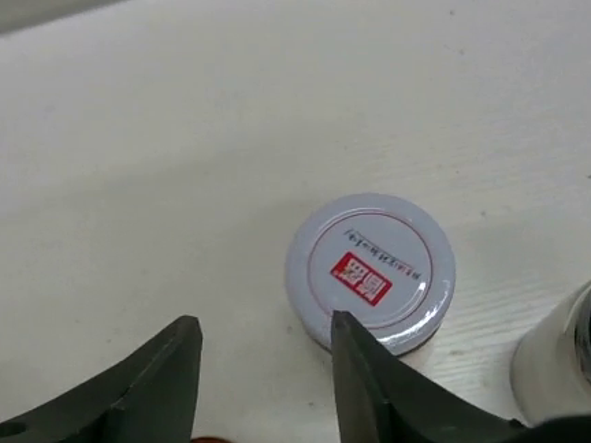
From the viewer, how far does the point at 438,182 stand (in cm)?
30.7

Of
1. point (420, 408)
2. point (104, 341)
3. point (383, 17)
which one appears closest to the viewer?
point (420, 408)

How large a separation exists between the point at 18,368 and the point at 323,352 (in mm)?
175

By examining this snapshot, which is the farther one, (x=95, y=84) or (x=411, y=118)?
(x=95, y=84)

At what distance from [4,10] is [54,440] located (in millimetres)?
453

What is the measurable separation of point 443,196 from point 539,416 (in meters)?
0.124

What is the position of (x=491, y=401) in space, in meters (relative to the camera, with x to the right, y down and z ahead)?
(0.094, 0.086, 0.255)

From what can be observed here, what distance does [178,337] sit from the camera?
0.119m

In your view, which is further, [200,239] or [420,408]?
[200,239]

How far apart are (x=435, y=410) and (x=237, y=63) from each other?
32.1 cm

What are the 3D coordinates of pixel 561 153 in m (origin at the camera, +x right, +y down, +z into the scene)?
(0.147, -0.037, 0.303)

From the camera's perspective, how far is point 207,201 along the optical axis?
0.324 metres

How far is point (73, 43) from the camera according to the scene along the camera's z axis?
1.299 feet

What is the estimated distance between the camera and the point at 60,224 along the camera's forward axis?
13.09 inches

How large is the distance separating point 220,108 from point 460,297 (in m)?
0.189

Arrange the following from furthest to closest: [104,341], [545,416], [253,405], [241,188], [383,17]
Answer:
[383,17] > [241,188] > [104,341] > [253,405] > [545,416]

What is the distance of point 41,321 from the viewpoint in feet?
1.007

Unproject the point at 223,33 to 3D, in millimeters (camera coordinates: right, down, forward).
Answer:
(-50, -129, 377)

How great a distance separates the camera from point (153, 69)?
0.374m

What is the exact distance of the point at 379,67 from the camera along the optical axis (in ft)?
1.134

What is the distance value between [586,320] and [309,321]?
9.0cm

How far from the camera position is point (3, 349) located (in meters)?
0.303
